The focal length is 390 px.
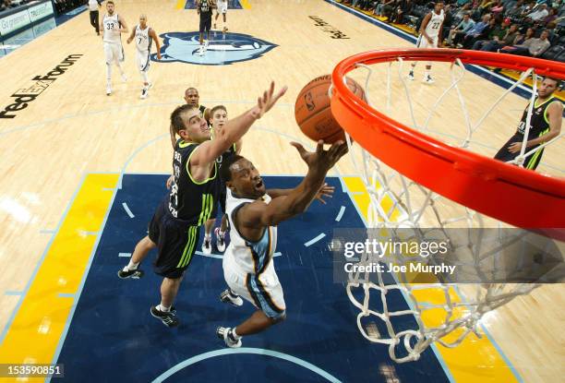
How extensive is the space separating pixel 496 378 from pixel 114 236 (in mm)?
3632

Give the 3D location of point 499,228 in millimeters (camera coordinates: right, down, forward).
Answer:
(1245, 211, 2225)

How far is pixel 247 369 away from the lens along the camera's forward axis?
2846 millimetres

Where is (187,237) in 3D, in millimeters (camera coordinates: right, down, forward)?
(-705, 344, 2895)

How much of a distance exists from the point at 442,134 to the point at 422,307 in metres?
4.06

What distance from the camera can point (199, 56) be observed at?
34.3 ft

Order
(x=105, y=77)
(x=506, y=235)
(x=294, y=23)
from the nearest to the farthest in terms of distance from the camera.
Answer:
(x=506, y=235), (x=105, y=77), (x=294, y=23)

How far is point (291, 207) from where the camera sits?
77.7 inches

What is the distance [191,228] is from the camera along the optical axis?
2906 millimetres

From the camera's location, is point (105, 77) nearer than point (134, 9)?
Yes

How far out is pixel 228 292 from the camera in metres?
3.36

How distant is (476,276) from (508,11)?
13.9 meters

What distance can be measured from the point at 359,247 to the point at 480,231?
193 cm

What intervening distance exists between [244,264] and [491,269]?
63.1 inches

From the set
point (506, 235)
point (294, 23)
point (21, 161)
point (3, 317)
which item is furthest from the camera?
point (294, 23)

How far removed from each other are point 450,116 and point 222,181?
18.0 feet

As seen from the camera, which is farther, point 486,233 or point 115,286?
point 115,286

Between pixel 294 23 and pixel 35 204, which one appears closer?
pixel 35 204

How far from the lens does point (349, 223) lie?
172 inches

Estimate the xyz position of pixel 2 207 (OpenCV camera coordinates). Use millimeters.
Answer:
(-3192, 179, 4426)

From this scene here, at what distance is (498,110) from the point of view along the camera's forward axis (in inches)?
307

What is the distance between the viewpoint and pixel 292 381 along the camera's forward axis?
2.79m

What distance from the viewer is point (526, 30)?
1080cm
